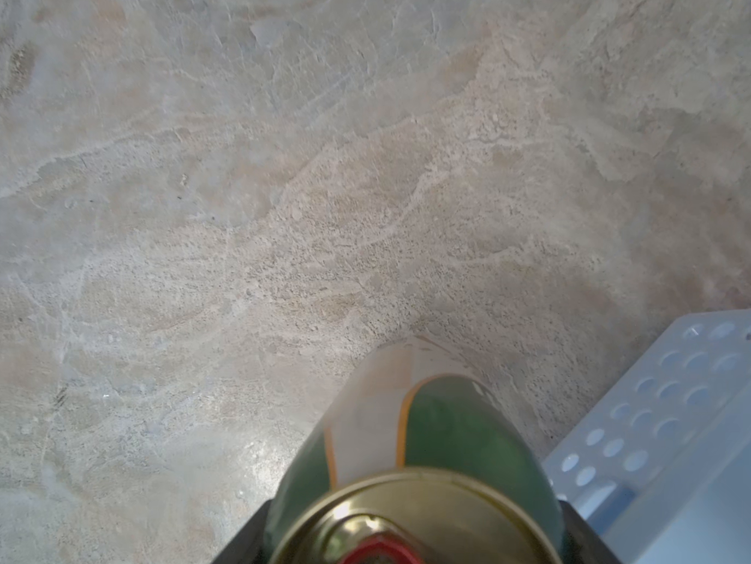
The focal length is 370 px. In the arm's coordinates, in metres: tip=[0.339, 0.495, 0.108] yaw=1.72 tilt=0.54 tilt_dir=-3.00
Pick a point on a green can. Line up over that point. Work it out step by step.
Green can: pixel (397, 471)
Spot straight below the gripper: (414, 517)
Gap right in the image: about -0.003 m
Gap up in the image: about 0.022 m
Image right, in the arm's axes = (cos(yaw), sin(yaw)) = (cos(1.72), sin(1.72)) = (-0.149, 0.989)
Image up, in the arm's axes = (-sin(yaw), cos(yaw)) = (-0.989, -0.149)
Move = gap right * image right + gap up * image up = -0.003 * (-0.149, 0.989) + 0.022 * (-0.989, -0.149) = (-0.021, -0.006) m
Goal = tip + move = (0.339, 0.495) + (-0.021, -0.006) = (0.318, 0.489) m
Length of the move = sqrt((-0.021)^2 + (-0.006)^2) = 0.022 m
Already lined up (within 0.02 m)? 0.022 >= 0.02, so no
